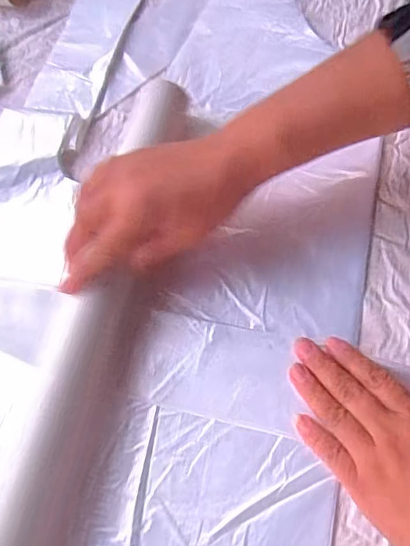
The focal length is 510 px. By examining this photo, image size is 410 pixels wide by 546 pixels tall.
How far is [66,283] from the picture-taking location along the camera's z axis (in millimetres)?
334

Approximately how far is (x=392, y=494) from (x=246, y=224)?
0.662 ft

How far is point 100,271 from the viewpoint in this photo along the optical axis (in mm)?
326

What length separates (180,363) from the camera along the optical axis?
350 millimetres

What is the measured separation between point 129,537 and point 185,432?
65 millimetres

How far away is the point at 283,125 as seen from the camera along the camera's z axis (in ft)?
1.00

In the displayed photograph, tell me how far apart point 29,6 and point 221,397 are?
1.380 ft

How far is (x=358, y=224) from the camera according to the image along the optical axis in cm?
36.7

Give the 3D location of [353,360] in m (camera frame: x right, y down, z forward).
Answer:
(0.098, 0.055, 0.320)

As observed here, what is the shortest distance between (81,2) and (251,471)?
0.45 meters

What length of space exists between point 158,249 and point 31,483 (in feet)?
0.52

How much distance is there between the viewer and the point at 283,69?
0.42 m

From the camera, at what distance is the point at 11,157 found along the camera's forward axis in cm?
42.0

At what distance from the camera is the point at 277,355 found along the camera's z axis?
34.2 centimetres

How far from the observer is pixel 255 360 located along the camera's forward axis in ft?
1.13

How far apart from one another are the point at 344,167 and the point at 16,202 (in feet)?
0.84

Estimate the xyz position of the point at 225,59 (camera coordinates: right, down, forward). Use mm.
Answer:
(21, -194, 442)

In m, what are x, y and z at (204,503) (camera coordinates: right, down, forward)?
(0.002, 0.136, 0.316)
